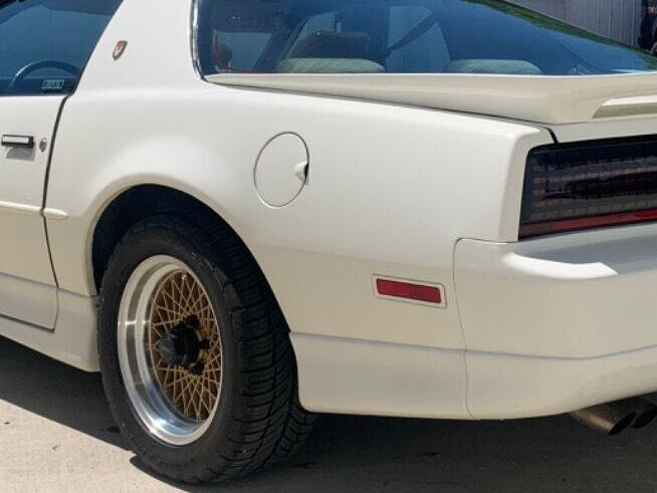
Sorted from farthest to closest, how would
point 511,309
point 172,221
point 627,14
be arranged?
point 627,14
point 172,221
point 511,309

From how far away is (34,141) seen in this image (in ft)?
13.7

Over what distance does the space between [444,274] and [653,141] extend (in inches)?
25.1

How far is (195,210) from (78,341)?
685 millimetres

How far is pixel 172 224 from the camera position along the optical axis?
3646mm

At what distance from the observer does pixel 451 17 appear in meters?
4.35

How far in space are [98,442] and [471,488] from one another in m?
1.17

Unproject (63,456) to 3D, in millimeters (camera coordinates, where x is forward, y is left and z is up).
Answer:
(4093, 785, -622)

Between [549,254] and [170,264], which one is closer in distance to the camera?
[549,254]

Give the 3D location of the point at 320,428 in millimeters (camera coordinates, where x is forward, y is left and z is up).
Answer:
(4406, 24, -582)

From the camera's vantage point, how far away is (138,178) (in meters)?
3.72

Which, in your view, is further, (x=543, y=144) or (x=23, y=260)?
(x=23, y=260)

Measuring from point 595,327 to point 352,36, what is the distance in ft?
4.66

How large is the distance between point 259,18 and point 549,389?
159 centimetres

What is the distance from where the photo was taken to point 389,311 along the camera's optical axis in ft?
10.5

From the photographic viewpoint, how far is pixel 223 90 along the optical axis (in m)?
3.67

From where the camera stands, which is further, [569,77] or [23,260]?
[23,260]

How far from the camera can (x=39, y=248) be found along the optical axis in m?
4.13

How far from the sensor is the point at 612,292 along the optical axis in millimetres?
3033

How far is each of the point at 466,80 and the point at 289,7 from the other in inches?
42.7

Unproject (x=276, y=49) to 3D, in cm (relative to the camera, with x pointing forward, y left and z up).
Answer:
(395, 15, 57)

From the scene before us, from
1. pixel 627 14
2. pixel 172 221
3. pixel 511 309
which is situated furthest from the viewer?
pixel 627 14

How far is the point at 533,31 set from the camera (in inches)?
173
